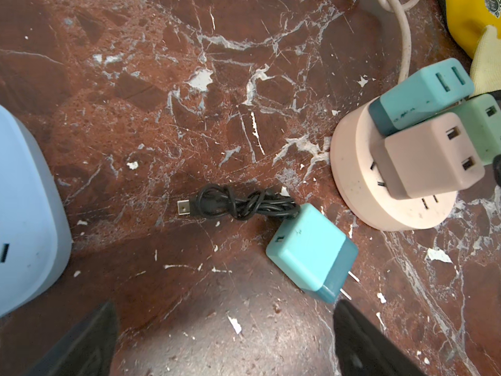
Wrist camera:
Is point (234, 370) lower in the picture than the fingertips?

Yes.

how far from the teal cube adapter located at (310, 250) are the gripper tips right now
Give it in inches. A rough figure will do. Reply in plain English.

The straight-line distance between the gripper tips and the teal cube adapter located at (310, 250) is 3 inches.

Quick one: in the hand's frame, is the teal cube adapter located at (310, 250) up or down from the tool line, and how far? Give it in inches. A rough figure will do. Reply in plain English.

The up/down move of the end effector in its own frame that lines it up with the teal cube adapter located at (310, 250) is 1 inch down.

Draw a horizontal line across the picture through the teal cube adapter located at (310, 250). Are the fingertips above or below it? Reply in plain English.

In the picture, the fingertips are below the teal cube adapter located at (310, 250).

